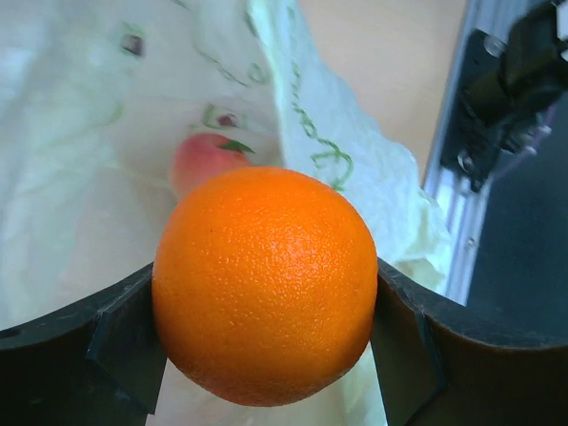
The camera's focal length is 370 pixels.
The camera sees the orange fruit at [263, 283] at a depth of 94 millimeters.
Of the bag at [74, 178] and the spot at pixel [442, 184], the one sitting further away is the spot at pixel [442, 184].
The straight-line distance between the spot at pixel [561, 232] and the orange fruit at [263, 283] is 554 millimeters.
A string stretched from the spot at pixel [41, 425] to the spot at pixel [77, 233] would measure 310 millimeters.
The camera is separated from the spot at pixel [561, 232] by 497 millimeters.
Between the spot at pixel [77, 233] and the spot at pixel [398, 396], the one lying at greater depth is the spot at pixel [77, 233].
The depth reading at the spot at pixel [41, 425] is 67 millimeters.
